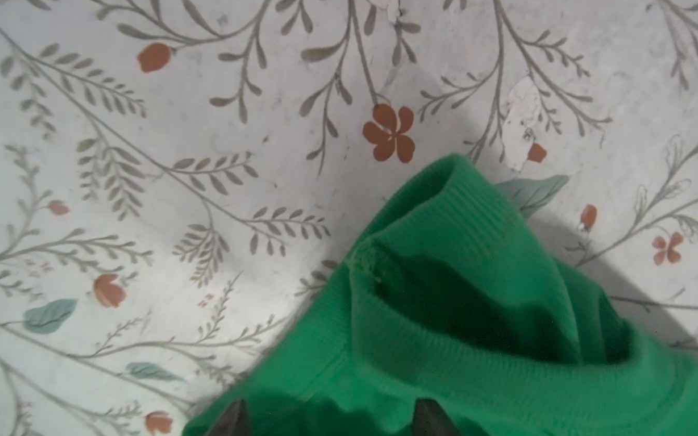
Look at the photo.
* **the spot at pixel [356, 234] range from camera:** 12.6 centimeters.
* **depth at the spot at pixel [146, 46]:** 11.0 centimeters.
* **the spot at pixel [258, 129] observed depth:** 11.7 centimeters.
* **est. distance the spot at pixel [146, 46] to the spot at pixel [67, 371]:** 12.1 centimeters.
* **estimated depth of the spot at pixel [493, 72]:** 11.6 centimeters.
* **estimated depth of the spot at pixel [257, 262]:** 12.7 centimeters.
* **spatial distance the spot at pixel [493, 72] to the spot at pixel [258, 129]:** 7.9 centimeters.
